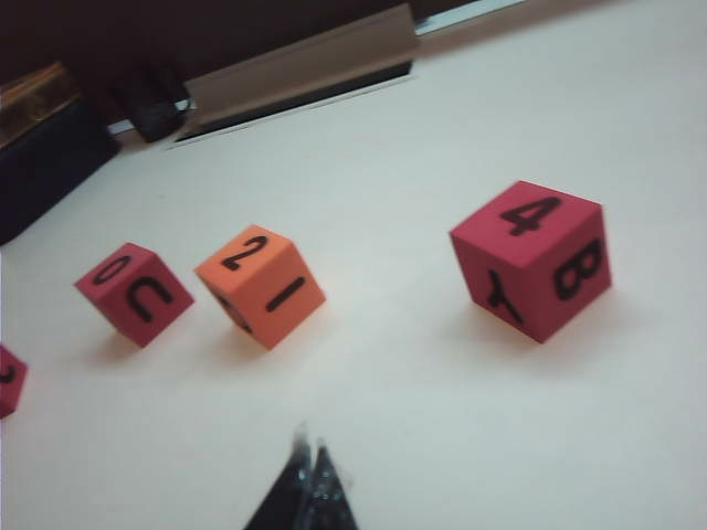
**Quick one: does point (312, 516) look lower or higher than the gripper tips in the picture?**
lower

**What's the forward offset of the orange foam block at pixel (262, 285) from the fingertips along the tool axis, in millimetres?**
roughly 185 millimetres

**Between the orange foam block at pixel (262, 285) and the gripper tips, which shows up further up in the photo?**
the orange foam block at pixel (262, 285)

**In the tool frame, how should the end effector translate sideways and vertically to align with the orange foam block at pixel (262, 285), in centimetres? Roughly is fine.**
left: 5 centimetres, down: 9 centimetres

